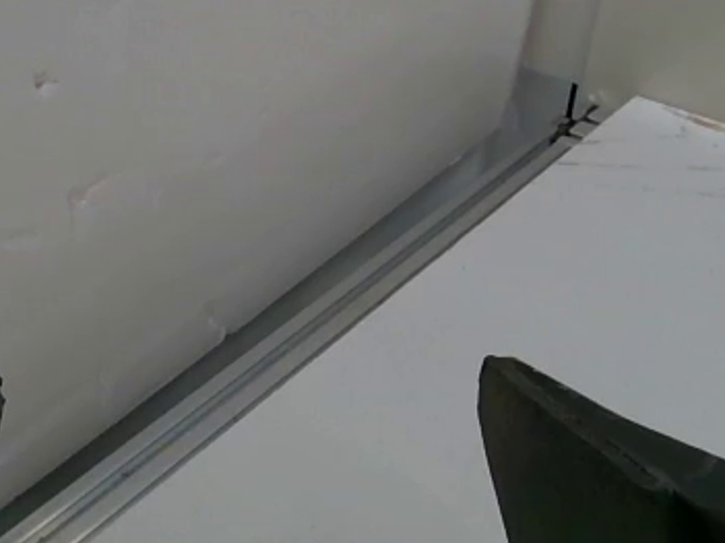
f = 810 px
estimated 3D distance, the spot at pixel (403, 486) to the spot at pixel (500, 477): 23 cm
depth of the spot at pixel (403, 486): 36 cm
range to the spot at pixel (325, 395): 40 cm
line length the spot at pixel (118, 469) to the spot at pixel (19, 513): 6 cm
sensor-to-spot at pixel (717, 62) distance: 61 cm
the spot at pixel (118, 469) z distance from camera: 39 cm
